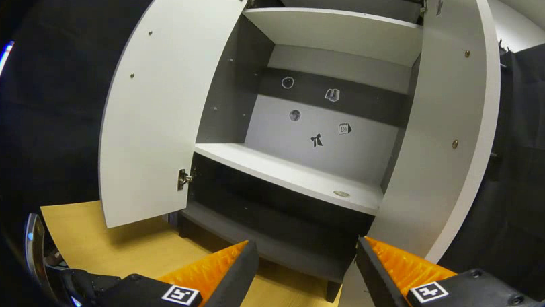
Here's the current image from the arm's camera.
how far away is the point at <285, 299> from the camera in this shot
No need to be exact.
It's about 46 cm away.
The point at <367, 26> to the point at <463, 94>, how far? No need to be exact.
Roughly 39 cm in a straight line.
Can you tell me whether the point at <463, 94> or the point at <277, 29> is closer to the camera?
The point at <463, 94> is nearer the lens.
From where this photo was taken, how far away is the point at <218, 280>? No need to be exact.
The point at <218, 280> sits about 9 cm away.
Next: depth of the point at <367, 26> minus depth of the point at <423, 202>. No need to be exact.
That's about 21 cm.
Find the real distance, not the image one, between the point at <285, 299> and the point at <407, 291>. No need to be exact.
About 55 cm apart.
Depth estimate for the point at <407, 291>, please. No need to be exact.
About 6 cm.
